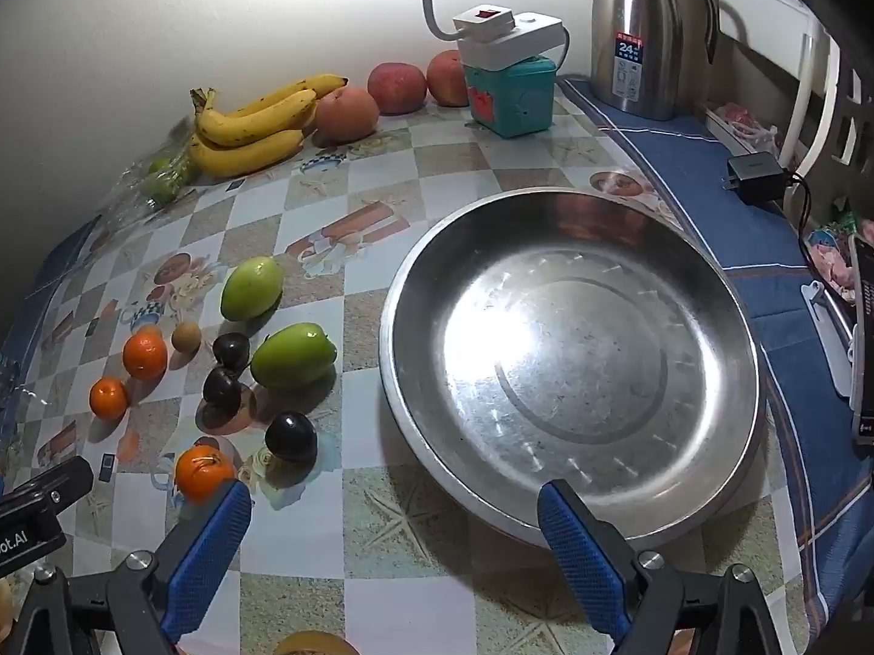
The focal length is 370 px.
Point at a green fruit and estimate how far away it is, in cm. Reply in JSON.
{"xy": [296, 355], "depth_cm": 21.0}
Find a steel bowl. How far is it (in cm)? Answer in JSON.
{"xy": [557, 333], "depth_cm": 21.4}
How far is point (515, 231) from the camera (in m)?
0.240
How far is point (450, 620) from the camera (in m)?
0.157
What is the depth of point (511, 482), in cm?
18.0
